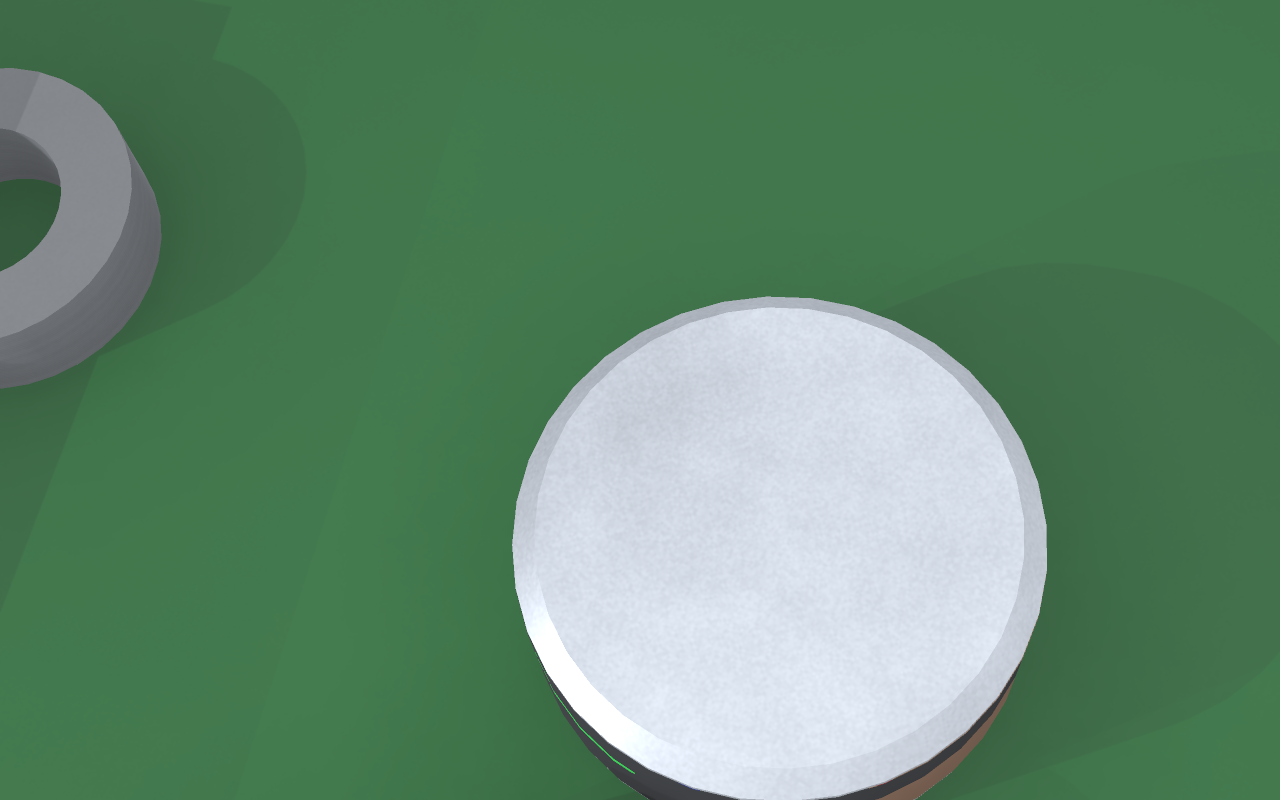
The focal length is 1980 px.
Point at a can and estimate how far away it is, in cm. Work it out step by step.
Location: (779, 556)
Opposite edges: (512, 548), (1046, 548)
Apparent size = 1046 - 512 = 534 px
True size ≈ 8.4 cm
Depth = focal length * true size / apparent size = 1980 * 8.4 / 534 = 31.1 cm
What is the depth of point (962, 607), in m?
0.304
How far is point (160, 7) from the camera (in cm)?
40.2
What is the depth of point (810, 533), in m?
0.310
